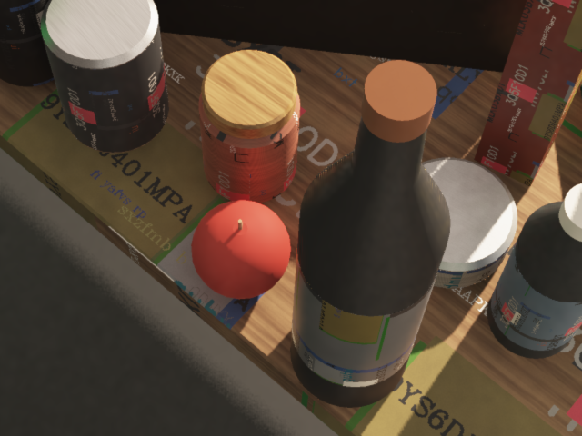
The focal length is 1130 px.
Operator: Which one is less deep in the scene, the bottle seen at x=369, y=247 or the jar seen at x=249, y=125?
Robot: bottle
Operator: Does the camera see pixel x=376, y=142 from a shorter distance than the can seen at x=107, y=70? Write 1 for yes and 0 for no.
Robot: 1
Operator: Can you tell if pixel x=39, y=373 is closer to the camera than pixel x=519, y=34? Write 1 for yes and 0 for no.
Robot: 0
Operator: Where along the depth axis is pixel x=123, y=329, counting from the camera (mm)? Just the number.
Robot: 1594
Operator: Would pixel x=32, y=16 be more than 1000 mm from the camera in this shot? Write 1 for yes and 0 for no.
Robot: 0
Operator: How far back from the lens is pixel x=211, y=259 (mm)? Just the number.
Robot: 707
